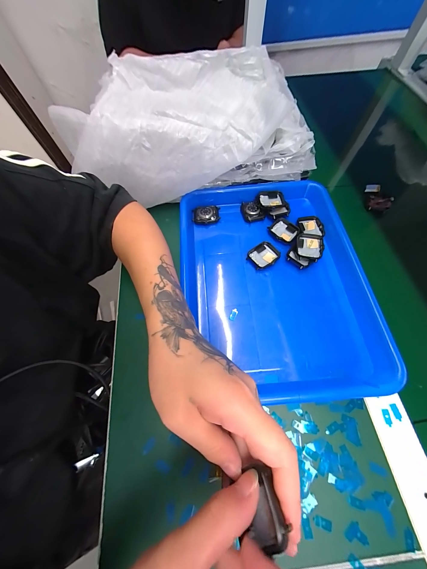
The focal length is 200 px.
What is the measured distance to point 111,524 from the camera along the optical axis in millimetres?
201

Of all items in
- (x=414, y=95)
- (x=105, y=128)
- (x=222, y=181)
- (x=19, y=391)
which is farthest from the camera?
(x=414, y=95)

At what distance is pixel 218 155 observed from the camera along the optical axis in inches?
11.65

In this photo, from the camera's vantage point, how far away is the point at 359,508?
20.2 cm

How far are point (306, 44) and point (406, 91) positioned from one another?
64.4cm

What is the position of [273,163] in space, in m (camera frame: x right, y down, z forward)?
(0.096, -0.193, 0.328)

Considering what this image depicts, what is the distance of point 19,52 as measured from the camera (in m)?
0.858

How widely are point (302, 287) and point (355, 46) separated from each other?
1375mm

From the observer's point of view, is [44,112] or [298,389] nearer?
[298,389]

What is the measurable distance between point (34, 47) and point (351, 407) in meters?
1.669

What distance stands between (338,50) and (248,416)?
5.140 feet

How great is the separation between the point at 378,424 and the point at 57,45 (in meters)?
1.622

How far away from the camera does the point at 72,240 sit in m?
0.253

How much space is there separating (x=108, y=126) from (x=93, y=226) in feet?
0.446

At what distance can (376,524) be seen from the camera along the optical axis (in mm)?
197

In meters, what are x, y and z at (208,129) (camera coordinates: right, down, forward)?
(-0.007, -0.211, 0.279)

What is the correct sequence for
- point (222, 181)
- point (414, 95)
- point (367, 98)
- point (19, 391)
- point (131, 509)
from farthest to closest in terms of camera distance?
point (367, 98)
point (414, 95)
point (222, 181)
point (19, 391)
point (131, 509)

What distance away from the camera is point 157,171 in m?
0.311

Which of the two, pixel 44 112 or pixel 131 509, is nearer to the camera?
pixel 131 509

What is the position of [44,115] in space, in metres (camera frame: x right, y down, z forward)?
(-0.757, -0.756, 0.916)

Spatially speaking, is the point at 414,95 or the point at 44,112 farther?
the point at 44,112

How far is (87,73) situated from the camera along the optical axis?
3.144 feet

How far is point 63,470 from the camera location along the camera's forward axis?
26.1 cm
